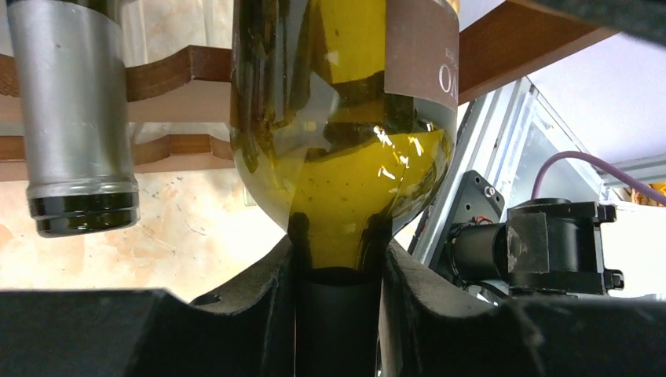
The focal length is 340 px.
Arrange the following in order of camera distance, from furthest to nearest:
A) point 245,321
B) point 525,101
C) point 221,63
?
point 525,101
point 221,63
point 245,321

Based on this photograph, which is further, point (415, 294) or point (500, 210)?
point (500, 210)

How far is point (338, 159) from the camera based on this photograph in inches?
3.43

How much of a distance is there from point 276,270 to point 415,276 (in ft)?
0.122

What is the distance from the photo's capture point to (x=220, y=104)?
149 mm

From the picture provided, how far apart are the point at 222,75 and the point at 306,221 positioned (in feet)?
0.234

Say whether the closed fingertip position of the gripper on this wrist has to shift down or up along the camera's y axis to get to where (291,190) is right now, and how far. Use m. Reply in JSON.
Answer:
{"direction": "up", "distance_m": 0.019}

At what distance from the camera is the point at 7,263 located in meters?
0.201

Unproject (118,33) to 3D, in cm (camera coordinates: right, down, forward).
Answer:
(-7.5, -5.3, 11.4)

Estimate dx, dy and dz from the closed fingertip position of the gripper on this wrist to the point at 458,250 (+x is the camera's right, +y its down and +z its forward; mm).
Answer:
(126, 46, 208)

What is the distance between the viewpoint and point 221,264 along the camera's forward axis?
0.855 ft

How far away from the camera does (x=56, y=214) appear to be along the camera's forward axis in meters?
0.101

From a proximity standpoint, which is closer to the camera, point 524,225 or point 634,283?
point 634,283

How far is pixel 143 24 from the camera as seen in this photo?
0.258 meters

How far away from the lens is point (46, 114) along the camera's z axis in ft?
0.329

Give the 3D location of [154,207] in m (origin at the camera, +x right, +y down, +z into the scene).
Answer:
(-0.133, 0.014, 0.244)

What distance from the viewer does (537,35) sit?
115 mm

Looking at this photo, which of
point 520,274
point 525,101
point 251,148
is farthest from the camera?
point 525,101

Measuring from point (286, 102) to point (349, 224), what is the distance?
0.121 ft

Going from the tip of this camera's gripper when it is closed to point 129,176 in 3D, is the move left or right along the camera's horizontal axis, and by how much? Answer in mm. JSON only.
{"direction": "left", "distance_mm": 71}

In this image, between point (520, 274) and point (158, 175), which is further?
point (520, 274)

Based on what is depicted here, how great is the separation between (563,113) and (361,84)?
0.581 m

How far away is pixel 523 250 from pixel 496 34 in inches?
8.03

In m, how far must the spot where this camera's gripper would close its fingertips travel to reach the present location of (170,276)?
0.159

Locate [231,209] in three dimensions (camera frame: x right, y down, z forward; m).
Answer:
(-0.086, 0.017, 0.271)

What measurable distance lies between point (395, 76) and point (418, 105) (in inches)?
0.40

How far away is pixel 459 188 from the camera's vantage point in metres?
0.401
